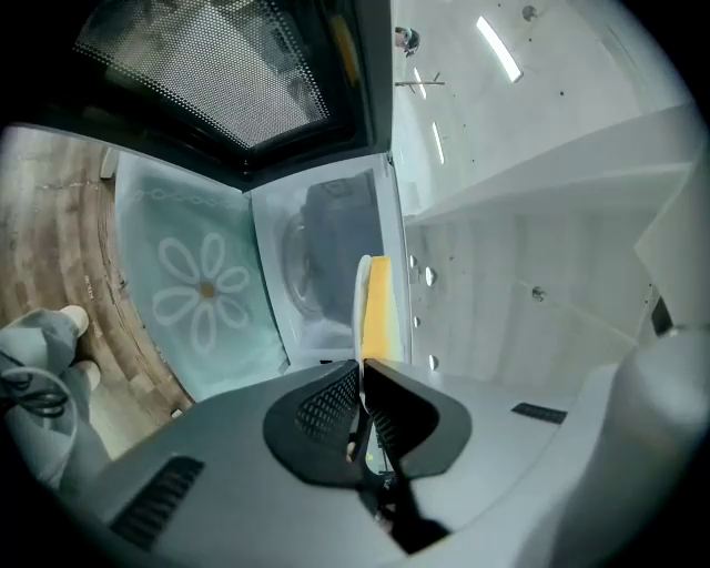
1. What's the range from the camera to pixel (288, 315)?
28.0 centimetres
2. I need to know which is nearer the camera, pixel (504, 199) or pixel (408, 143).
Pixel (504, 199)
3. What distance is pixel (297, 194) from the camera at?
27.8 centimetres
